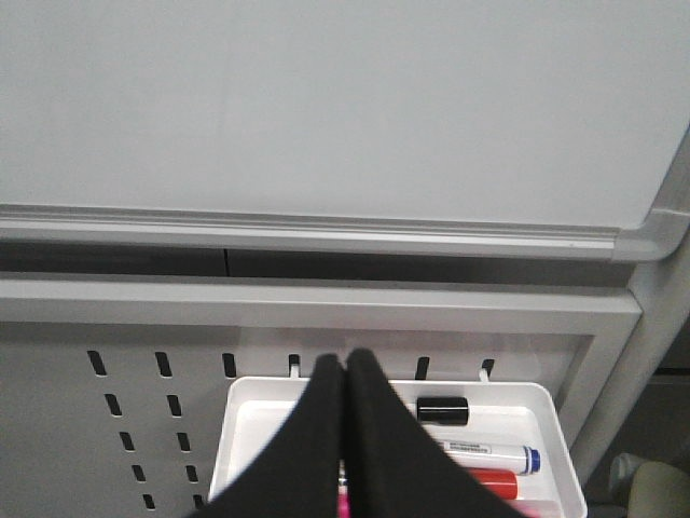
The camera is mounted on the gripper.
Input: How long would the black cap be if I held it up to a ruler?
(1) 3 cm
(2) 5 cm
Output: 1
Input: If I drew a straight line from the black cap seen at (442, 410) to the blue-capped marker seen at (491, 450), how long would it be?
(1) 16 cm
(2) 8 cm
(3) 3 cm
(4) 2 cm
Output: 3
